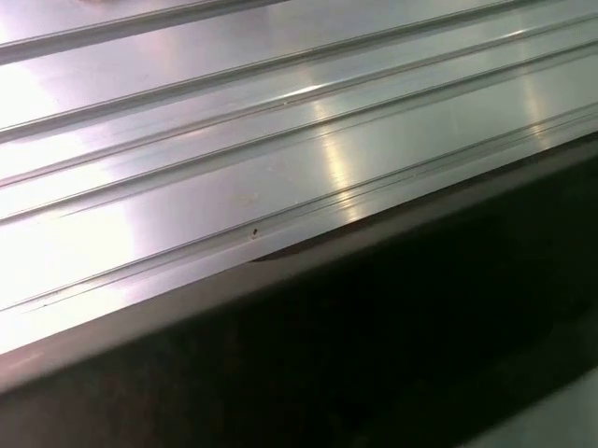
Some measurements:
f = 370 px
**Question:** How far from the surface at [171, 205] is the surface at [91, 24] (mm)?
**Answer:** 99 mm

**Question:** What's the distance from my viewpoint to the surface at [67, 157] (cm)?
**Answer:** 17.6 cm

